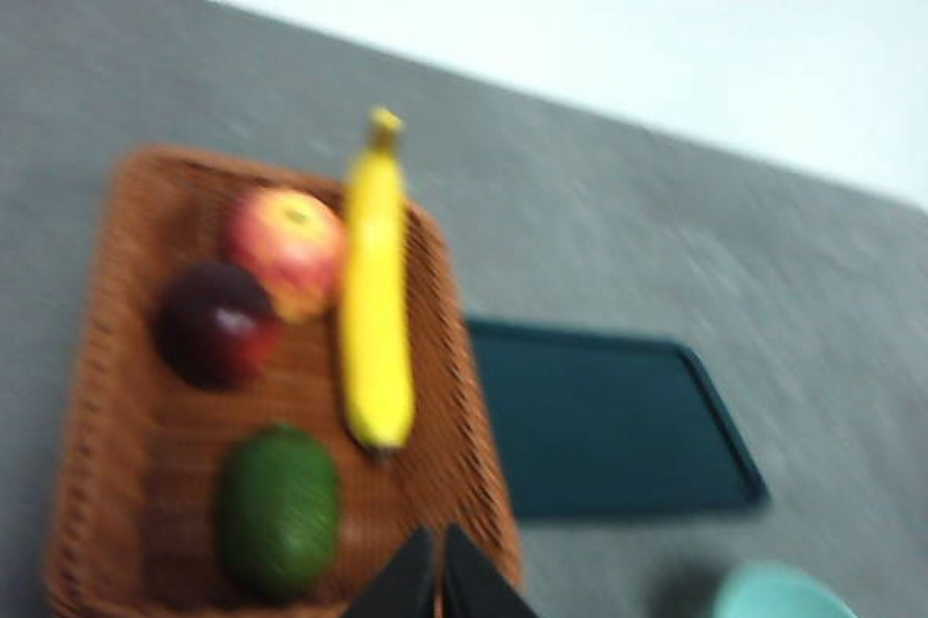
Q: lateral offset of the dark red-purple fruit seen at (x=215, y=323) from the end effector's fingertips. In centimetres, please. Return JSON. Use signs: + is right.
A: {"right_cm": -11.2}
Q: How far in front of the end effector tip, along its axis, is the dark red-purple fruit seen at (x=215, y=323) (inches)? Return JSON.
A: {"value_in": 9.2}
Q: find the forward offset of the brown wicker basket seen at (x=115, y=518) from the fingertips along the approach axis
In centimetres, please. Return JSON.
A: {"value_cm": 15.6}
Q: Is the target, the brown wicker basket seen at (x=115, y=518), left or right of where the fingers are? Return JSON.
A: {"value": "left"}
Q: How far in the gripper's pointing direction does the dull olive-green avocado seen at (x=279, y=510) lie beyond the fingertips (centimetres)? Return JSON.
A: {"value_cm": 16.1}
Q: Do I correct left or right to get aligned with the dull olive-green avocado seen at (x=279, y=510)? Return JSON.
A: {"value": "left"}
